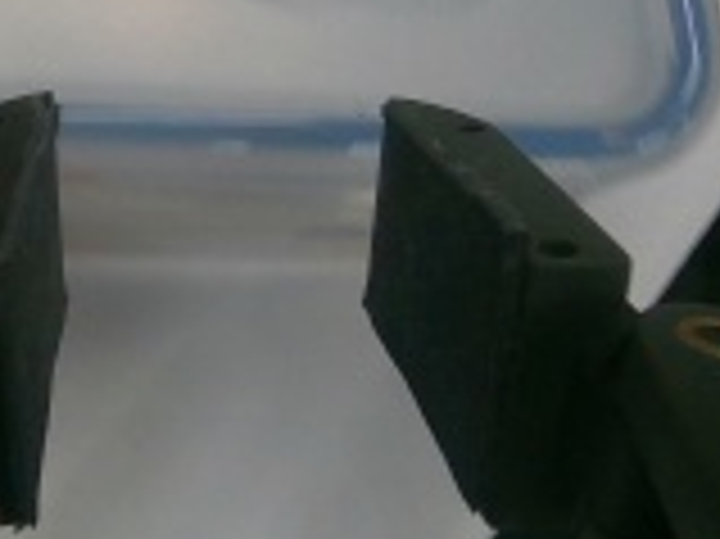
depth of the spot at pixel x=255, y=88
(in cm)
18.8 cm

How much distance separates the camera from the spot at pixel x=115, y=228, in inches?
6.8 in

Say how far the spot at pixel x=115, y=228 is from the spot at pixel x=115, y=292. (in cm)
1.2 cm

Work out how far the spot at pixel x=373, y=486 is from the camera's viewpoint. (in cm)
17.7 cm

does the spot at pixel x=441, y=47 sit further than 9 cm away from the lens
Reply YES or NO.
YES

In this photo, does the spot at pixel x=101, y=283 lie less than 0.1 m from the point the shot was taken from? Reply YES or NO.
NO

